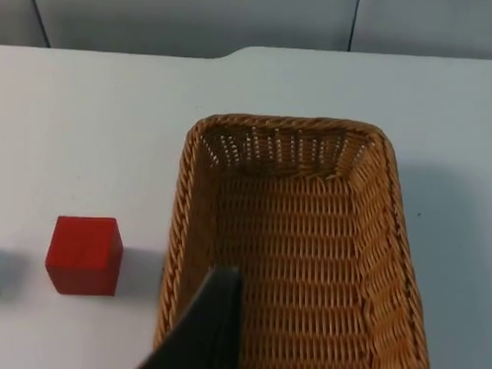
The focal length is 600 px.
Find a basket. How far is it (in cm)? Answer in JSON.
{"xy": [176, 230], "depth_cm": 50.8}
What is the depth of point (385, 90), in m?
0.725
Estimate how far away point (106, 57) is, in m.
0.739
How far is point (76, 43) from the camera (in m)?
0.823
